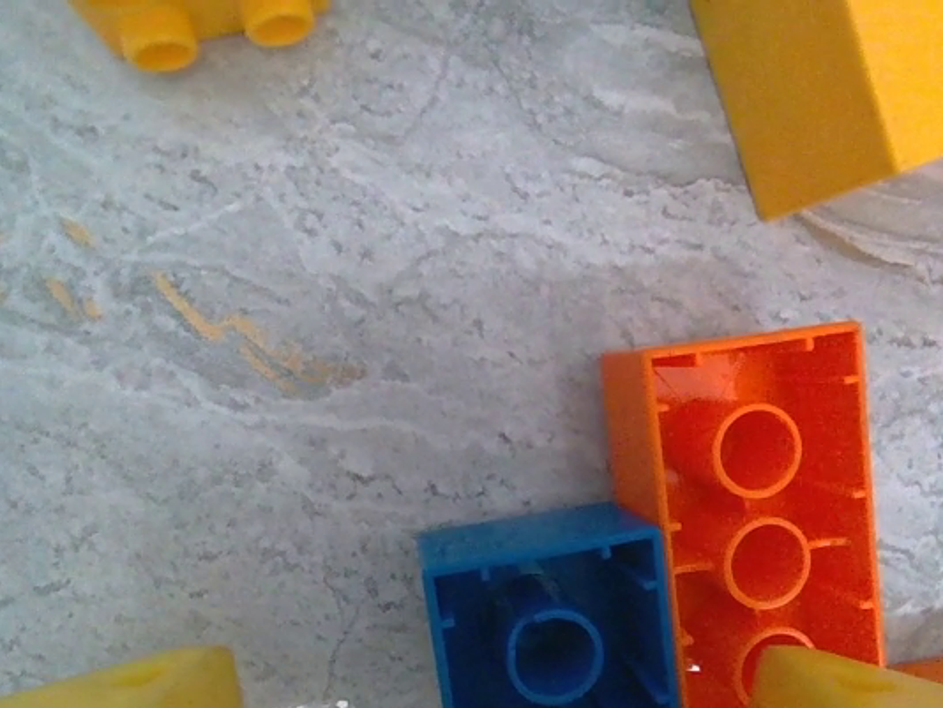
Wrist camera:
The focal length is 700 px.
### Which should a helper touch first if told to work through the objects from left to right in this photo, the upturned blue square brick at column 555, row 645 or the upturned orange-red brick at column 760, row 546?
The upturned blue square brick

### Put a dot at the midpoint of the upturned blue square brick at column 555, row 645 and the upturned orange-red brick at column 760, row 546: is the upturned blue square brick at column 555, row 645 to the dot's right or left?
Left

